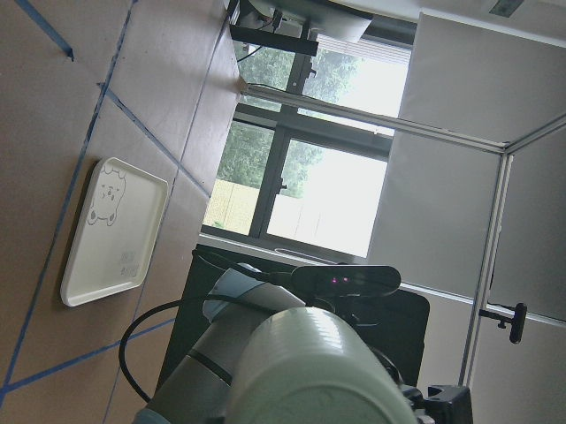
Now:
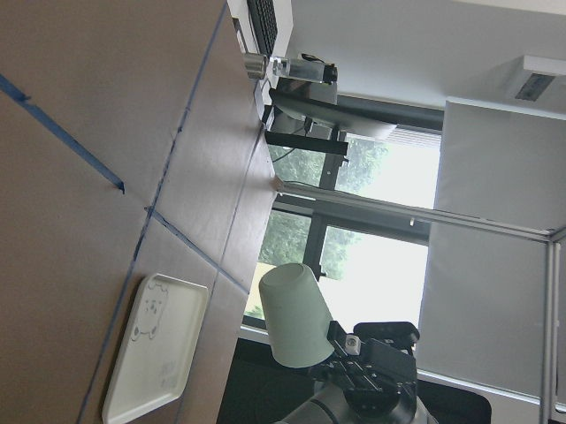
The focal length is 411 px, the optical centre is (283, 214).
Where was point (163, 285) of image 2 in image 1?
[120, 172]
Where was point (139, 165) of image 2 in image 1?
[89, 32]
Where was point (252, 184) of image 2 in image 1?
[215, 81]
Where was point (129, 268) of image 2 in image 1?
[83, 147]
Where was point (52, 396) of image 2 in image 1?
[7, 267]
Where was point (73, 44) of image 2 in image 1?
out of view
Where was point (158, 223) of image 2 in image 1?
[113, 104]
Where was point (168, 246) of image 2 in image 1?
[124, 131]
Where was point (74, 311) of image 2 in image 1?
[25, 183]
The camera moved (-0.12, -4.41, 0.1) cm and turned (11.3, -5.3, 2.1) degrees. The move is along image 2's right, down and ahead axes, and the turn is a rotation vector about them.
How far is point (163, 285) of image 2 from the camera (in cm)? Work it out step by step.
Same point in image 1: (120, 172)
Lens distortion: small
Corrected for the turn = (120, 172) rotated by (-11.3, 5.3, -2.1) degrees = (163, 259)
Shift in y = 259 - 285 = -26 px
Pixels from centre = 259 - 214 = 45 px
Depth = (focal length * move down - pixels from centre * move ahead) / shift = (411 * (-4.41) - 45 * 0.1) / (-26) = (-1812.51 - 4.5) / (-26) = -1817.01 / (-26) = 69.9 cm
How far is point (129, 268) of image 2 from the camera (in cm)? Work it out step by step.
Same point in image 1: (83, 147)
Lens distortion: small
Corrected for the turn = (83, 147) rotated by (-11.3, 5.3, -2.1) degrees = (129, 236)
Shift in y = 236 - 268 = -32 px
Pixels from centre = 236 - 214 = 22 px
Depth = (focal length * move down - pixels from centre * move ahead) / shift = (411 * (-4.41) - 22 * 0.1) / (-32) = (-1812.51 - 2.2) / (-32) = -1814.71 / (-32) = 56.7 cm
